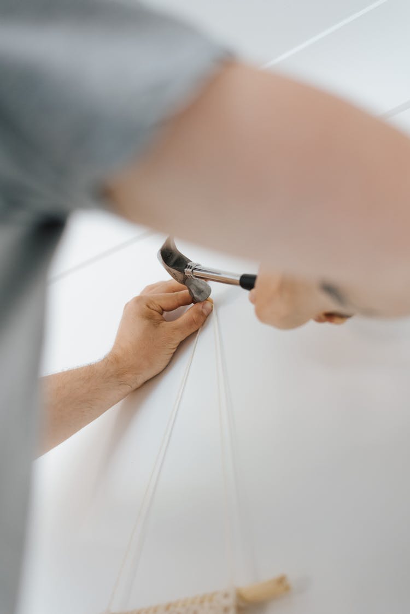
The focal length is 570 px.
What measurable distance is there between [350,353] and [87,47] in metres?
0.63

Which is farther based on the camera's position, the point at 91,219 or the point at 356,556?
the point at 91,219

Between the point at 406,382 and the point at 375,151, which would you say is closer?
the point at 375,151

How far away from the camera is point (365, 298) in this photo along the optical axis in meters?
0.56

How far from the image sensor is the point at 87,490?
109cm

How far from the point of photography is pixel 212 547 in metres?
0.82

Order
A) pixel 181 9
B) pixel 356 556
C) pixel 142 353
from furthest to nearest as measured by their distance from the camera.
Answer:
pixel 181 9, pixel 142 353, pixel 356 556

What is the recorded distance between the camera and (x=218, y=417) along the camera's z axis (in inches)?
37.3

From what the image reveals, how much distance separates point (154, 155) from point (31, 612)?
963 millimetres

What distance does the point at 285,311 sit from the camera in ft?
2.44

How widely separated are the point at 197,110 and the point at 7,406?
0.26 meters

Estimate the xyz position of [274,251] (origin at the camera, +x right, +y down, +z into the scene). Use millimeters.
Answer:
(49, -39, 403)

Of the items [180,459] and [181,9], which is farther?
[181,9]

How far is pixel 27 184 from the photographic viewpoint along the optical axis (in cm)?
38

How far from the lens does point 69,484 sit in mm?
1143

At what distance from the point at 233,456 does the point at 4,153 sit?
64 centimetres

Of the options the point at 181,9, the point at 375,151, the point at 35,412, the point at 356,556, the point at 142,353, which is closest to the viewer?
the point at 375,151

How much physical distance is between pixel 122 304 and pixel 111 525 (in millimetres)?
526

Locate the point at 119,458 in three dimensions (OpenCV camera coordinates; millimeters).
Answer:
(-160, 283, 1070)

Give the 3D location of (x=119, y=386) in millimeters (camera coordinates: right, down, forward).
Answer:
(-168, 156, 1124)

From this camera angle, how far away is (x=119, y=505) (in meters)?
1.00

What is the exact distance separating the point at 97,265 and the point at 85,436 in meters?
0.50

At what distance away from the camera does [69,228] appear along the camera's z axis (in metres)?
0.46
